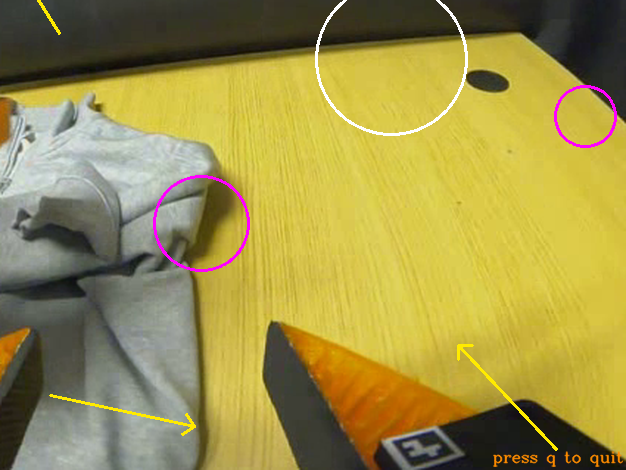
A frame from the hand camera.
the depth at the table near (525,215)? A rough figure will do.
About 0.38 m
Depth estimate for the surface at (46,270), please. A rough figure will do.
About 0.29 m
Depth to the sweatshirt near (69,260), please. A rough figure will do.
About 0.29 m
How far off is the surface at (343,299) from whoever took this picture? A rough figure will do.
About 0.32 m
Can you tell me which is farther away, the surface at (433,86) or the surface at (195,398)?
The surface at (433,86)
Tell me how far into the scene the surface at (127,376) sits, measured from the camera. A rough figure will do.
About 0.26 m
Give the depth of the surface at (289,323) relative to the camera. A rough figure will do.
About 0.31 m
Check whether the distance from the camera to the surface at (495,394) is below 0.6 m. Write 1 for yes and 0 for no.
1
